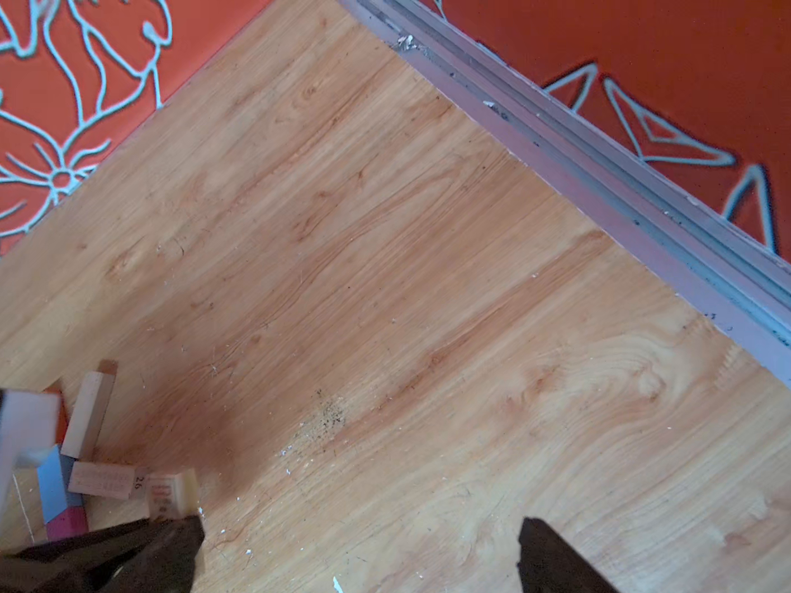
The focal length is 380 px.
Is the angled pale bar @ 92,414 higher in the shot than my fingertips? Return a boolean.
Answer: True.
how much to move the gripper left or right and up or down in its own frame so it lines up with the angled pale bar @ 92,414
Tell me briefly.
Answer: Go 258 mm left and 144 mm down.
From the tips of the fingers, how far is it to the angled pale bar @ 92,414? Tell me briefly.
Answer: It's 370 mm.
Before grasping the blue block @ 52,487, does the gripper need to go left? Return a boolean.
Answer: True
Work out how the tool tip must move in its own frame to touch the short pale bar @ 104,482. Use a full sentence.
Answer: The gripper should go 227 mm left, 175 mm down and 176 mm forward.
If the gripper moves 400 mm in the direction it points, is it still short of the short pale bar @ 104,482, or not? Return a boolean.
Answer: False
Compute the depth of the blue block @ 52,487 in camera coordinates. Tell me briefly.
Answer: 349 mm or so.
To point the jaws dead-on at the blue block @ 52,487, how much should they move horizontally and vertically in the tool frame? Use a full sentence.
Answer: It's 287 mm left and 193 mm down in the gripper's frame.
